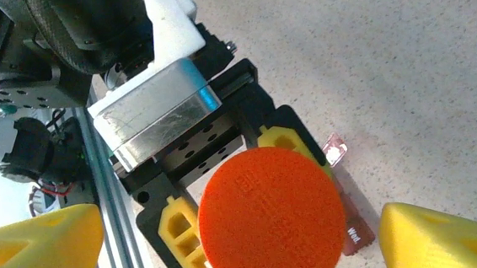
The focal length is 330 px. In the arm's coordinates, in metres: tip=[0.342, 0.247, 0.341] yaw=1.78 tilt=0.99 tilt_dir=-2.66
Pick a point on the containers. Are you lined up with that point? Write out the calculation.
Containers: at (353, 230)
Going straight down, the gripper lands at: (260, 226)
Offset right in the picture ~ 0.009 m
Offset up in the picture ~ 0.024 m
Picture right, in the arm's axes = (cos(yaw), sin(yaw)) = (cos(1.78), sin(1.78)) = (-0.208, 0.978)
Picture up, in the arm's axes = (-sin(yaw), cos(yaw)) = (-0.978, -0.208)
Move = offset right * picture right + offset up * picture up = 0.009 * (-0.208, 0.978) + 0.024 * (-0.978, -0.208) = (-0.025, 0.004) m
Target = tip + move = (0.342, 0.247) + (-0.025, 0.004) = (0.317, 0.251) m
Distance to move = sqrt((-0.025)**2 + 0.004**2) = 0.025 m
Lined up (within 0.02 m)? 0.025 >= 0.02, so no
